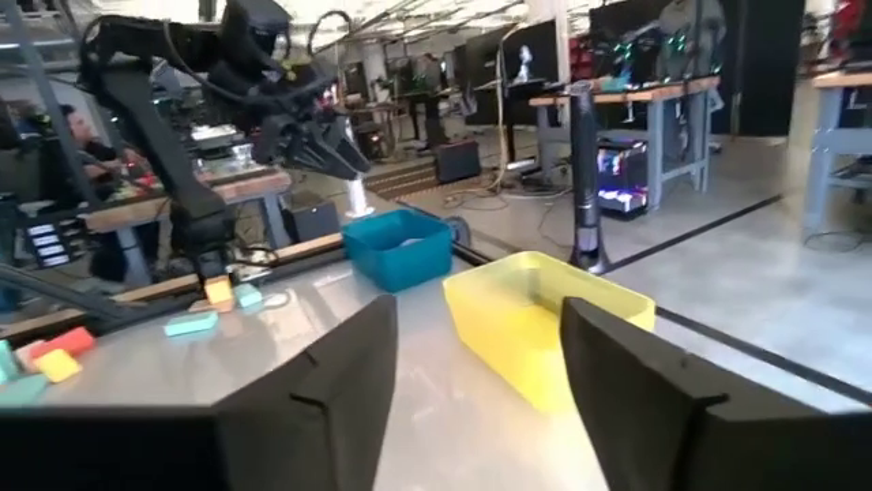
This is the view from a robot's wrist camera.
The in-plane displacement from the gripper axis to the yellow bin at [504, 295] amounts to 73 millimeters to the right and 184 millimeters down.
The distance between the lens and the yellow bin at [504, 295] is 522 millimeters.
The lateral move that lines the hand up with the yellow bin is 73 millimeters to the right.
